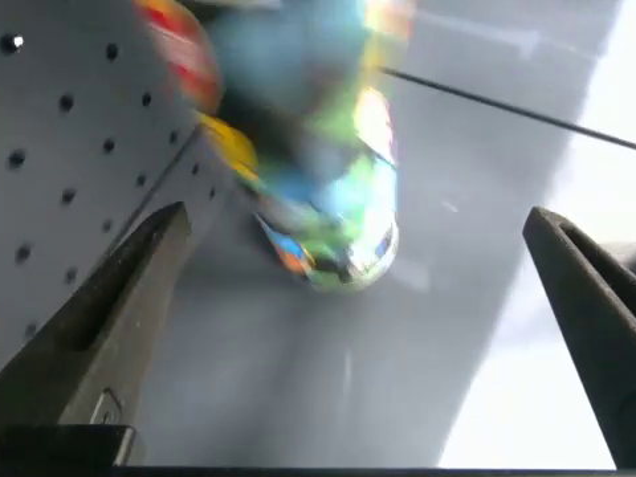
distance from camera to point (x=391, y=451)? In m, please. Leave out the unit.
0.193
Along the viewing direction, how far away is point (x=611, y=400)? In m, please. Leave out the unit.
0.086
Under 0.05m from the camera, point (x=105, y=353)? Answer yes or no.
no
